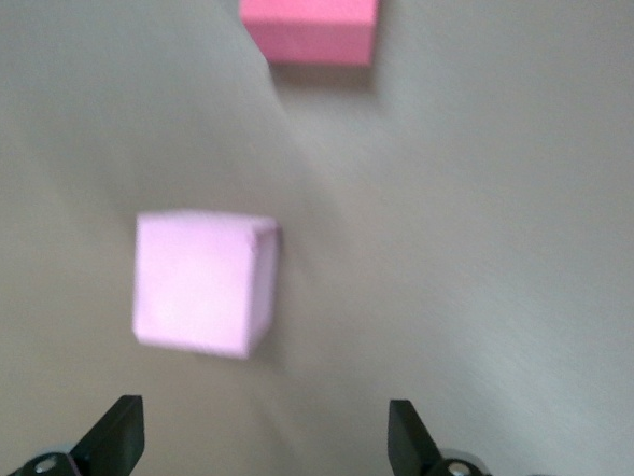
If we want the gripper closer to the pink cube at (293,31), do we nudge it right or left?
right
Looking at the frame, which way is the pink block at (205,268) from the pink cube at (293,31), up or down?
down
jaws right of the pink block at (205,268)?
Yep
